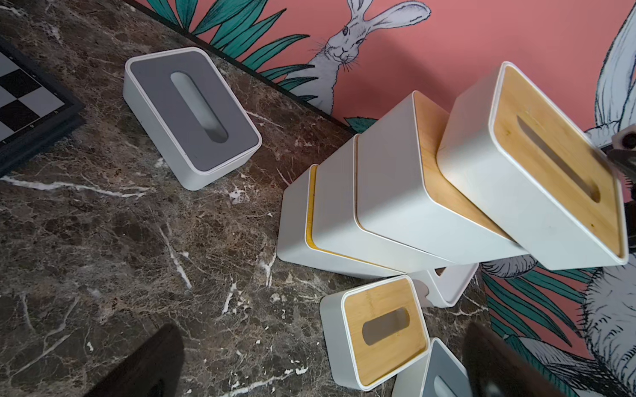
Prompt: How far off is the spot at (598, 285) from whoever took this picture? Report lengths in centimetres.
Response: approximately 65.7 centimetres

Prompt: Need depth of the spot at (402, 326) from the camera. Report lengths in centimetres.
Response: approximately 50.0 centimetres

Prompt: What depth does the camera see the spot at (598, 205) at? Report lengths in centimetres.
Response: approximately 27.1 centimetres

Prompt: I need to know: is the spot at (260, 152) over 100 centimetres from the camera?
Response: no

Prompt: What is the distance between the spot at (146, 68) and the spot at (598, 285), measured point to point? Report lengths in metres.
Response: approximately 0.967 metres

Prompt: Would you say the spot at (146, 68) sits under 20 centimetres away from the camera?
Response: no

